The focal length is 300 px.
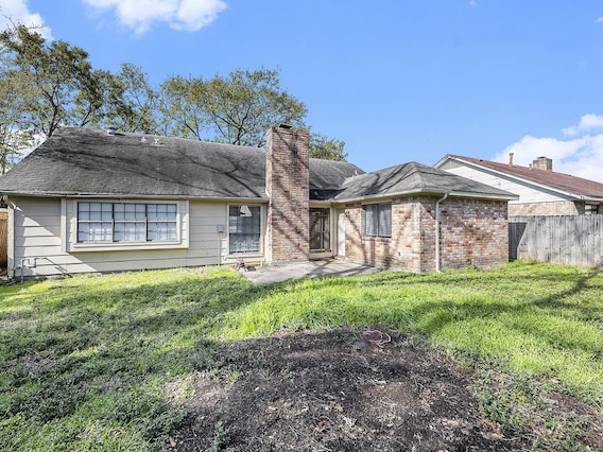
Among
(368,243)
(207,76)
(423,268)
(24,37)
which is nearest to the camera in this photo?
(423,268)

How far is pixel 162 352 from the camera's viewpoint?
338cm

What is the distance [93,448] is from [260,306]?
2923mm

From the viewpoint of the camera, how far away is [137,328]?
4.21 meters

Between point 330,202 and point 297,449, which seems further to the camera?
point 330,202

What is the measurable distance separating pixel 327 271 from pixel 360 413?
21.3 ft

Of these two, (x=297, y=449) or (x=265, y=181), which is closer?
(x=297, y=449)

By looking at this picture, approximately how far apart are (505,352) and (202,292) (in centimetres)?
518

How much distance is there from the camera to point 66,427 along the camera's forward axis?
2138 mm

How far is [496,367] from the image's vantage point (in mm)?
3025

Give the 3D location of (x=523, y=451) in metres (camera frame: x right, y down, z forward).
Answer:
(1.43, 1.45, 1.94)

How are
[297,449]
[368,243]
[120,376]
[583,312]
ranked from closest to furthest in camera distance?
1. [297,449]
2. [120,376]
3. [583,312]
4. [368,243]

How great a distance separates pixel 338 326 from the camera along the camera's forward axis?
13.6 feet

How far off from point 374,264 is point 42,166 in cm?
1023

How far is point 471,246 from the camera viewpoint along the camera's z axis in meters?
9.24

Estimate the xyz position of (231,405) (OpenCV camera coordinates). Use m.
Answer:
(-0.56, 1.44, 2.36)

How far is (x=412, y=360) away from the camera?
10.3 feet

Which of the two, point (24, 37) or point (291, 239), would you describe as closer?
point (291, 239)

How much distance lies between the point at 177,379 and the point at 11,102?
517 inches

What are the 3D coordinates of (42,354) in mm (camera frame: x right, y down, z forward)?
(-3016, 1502, 3407)

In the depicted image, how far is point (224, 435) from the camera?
2016 millimetres

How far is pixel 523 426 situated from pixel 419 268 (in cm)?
627

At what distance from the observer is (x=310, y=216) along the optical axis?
11188 millimetres
